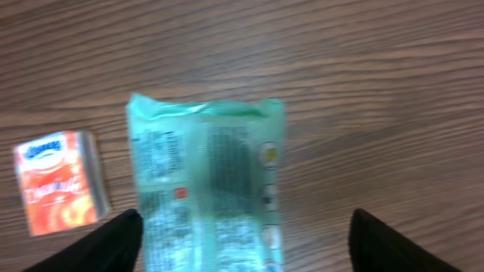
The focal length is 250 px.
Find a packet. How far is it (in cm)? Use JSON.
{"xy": [64, 197], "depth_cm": 19.1}
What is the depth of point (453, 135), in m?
0.232
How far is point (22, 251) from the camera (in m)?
0.216
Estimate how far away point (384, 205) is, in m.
0.231
